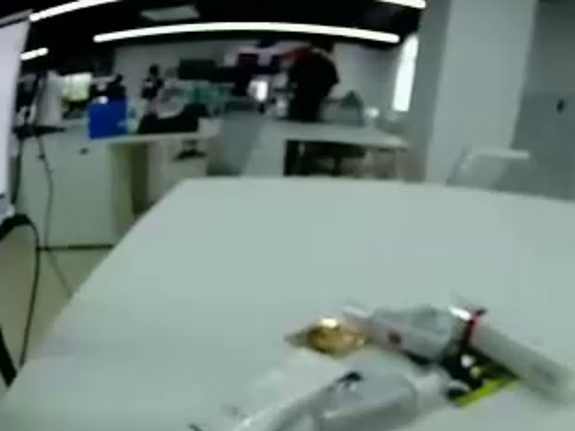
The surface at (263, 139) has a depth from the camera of 2401 millimeters.
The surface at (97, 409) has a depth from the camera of 300 millimeters.
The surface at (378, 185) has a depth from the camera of 1113 millimeters.
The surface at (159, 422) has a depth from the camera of 291 millimeters.
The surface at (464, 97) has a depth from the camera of 2712 millimeters.
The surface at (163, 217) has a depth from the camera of 824 millimeters.
